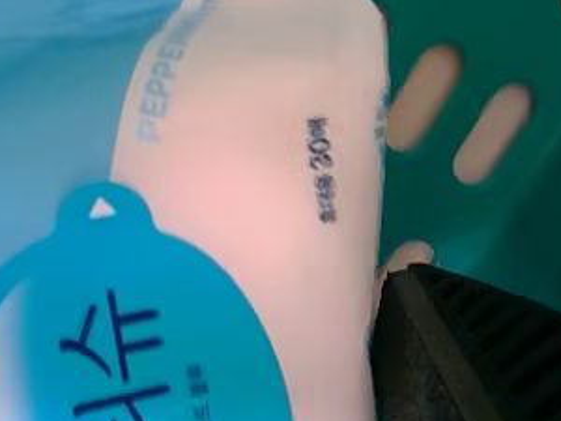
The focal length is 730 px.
Q1. How far from the camera would you say the spot at pixel [113, 356] is, in cm? A rough figure will do. Digits only.
A1. 9

Q2. how far is it the wet wipes pack located at [126, 350] to the spot at pixel [367, 126]
I need it in cm. A rough figure will do. Digits only.
A2. 4

Q3. i need the depth for the wet wipes pack located at [126, 350]
I need it in cm. A rough figure will do. Digits only.
A3. 10

Q4. Find the depth of the spot at pixel [404, 62]. I need it in cm. A rough figure will do. Digits only.
A4. 15

Q5. Give the depth of the spot at pixel [367, 126] relative to the camera. I need it in cm. A rough figure will do. Digits only.
A5. 10

Q6. Please tell me the depth of the spot at pixel [384, 100] as seen from the camera. I need it in cm. A rough figure will do. Digits only.
A6. 11

Q7. Need the closer of the spot at pixel [485, 145] and the spot at pixel [345, 391] to the camera.
A7. spot at pixel [345, 391]

Q8. How far from the camera would you say the spot at pixel [23, 43] is, in cm? A rough figure will do. Digits only.
A8. 10

